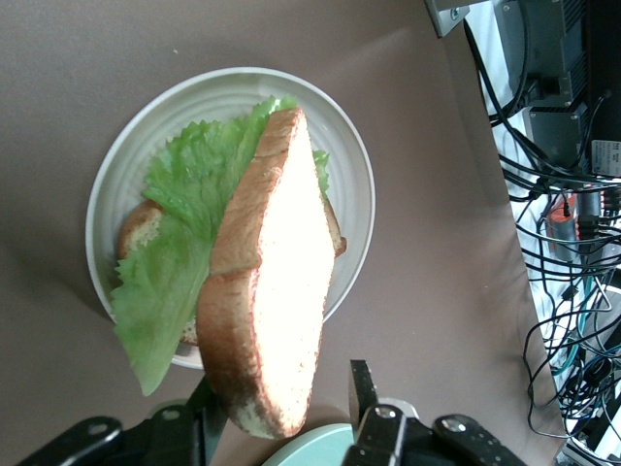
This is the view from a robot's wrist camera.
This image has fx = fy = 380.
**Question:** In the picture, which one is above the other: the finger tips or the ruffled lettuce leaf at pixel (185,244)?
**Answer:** The ruffled lettuce leaf at pixel (185,244) appears above the finger tips in the picture.

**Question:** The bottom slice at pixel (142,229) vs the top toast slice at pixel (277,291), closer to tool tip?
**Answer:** It's the top toast slice.

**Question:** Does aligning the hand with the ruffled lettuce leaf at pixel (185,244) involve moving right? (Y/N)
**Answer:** N

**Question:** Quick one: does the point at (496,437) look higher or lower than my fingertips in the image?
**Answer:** The point at (496,437) is lower in the image.

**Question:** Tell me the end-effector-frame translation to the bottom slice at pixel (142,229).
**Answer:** Measured from the fingertips in the gripper's own frame, the bottom slice at pixel (142,229) lies 8.1 cm left, 6.3 cm up and 4.1 cm forward.

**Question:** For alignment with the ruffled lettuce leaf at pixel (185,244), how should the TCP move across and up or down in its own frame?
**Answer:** Move the gripper 5.7 cm left and 5.5 cm up.

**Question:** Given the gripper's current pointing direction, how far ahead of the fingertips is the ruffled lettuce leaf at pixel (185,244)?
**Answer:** About 3.7 cm, forward only.

